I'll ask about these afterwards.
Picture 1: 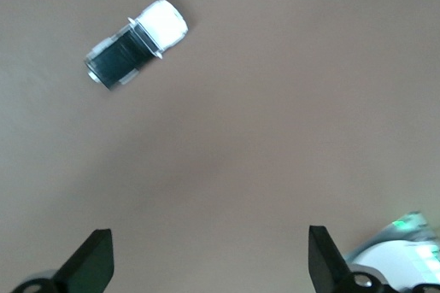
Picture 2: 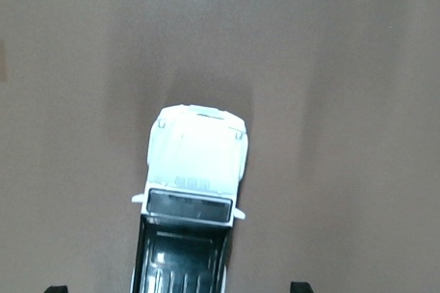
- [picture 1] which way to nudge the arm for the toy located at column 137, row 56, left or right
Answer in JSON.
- {"answer": "left"}
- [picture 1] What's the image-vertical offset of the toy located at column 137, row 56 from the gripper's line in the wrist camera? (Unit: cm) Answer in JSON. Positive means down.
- {"down_cm": -10.5}
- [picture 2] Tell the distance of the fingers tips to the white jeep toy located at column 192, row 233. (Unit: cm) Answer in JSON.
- {"answer_cm": 2.7}
